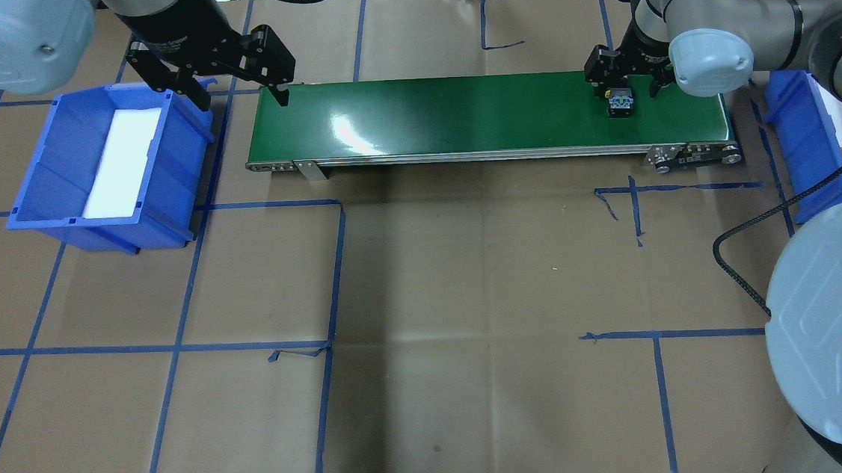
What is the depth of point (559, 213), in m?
0.865
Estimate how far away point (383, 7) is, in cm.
107.9
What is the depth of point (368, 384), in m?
0.771
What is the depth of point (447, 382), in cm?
76.5
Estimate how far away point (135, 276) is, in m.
0.864
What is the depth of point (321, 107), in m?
0.900
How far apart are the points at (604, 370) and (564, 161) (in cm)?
34.7
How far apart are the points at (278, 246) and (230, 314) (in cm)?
12.8
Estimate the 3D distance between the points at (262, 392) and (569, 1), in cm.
89.5
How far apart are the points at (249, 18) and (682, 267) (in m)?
0.970
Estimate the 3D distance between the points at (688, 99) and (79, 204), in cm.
102.7
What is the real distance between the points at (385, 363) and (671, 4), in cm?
61.2
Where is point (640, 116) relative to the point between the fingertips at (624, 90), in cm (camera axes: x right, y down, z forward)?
2.9, 4.1, 1.1
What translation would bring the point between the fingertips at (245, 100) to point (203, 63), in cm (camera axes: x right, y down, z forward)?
-0.7, -2.1, -7.8
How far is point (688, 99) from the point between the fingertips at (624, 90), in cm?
11.2
